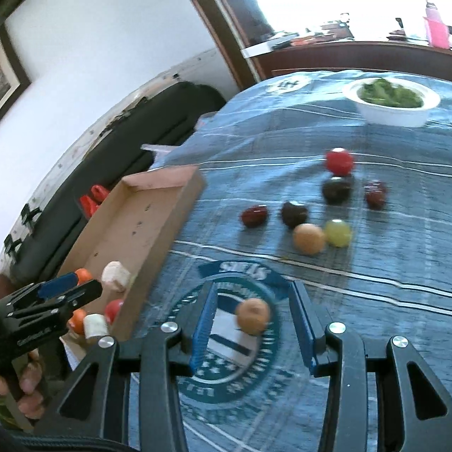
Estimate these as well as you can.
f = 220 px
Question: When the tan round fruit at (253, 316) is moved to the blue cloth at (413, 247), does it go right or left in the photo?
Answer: Right

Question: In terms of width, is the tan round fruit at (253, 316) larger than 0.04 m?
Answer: No

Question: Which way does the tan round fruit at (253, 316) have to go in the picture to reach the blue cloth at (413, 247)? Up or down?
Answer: Up

